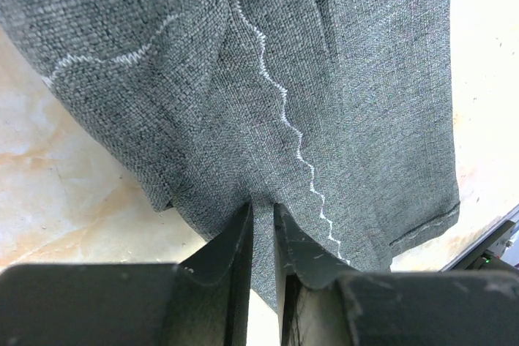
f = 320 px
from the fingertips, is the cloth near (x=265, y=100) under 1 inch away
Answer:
No
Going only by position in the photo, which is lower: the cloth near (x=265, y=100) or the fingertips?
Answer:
The fingertips
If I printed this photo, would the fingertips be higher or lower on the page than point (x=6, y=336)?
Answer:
Higher
